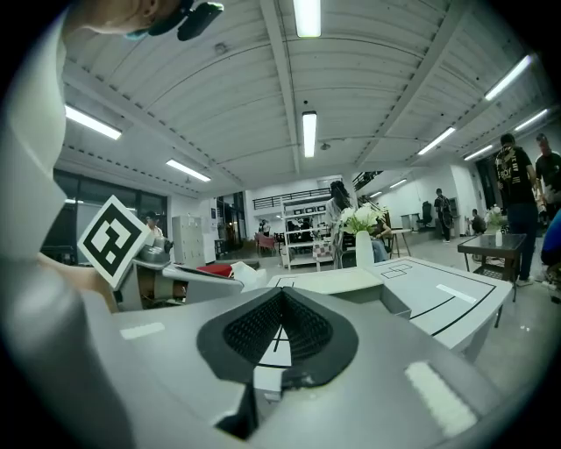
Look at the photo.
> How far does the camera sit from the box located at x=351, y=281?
approx. 0.34 m
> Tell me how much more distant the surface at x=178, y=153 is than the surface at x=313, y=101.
approx. 0.60 m
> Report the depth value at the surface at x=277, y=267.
approx. 3.57 m
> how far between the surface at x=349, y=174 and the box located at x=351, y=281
approx. 3.96 m
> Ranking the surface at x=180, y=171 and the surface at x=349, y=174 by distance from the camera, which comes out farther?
the surface at x=349, y=174
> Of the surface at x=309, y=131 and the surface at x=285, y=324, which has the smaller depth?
the surface at x=285, y=324
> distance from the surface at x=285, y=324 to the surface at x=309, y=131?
approx. 2.28 m
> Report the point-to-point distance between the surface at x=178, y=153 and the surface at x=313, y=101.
approx. 2.67 m
